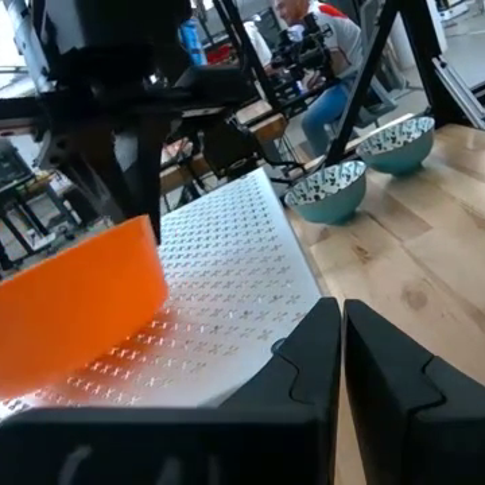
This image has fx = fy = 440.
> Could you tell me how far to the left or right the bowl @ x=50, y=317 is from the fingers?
left: 11.3 centimetres
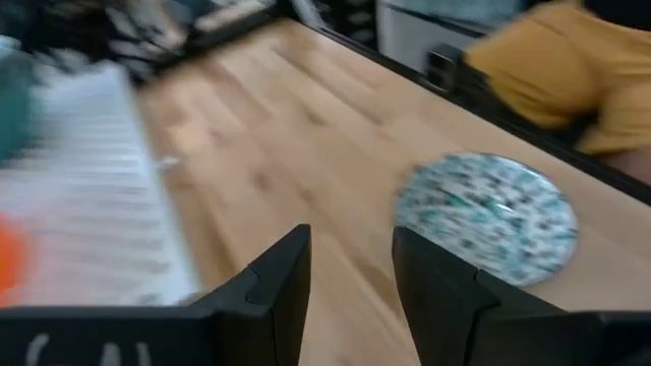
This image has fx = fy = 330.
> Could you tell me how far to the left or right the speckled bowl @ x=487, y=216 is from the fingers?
right: 12.4 centimetres
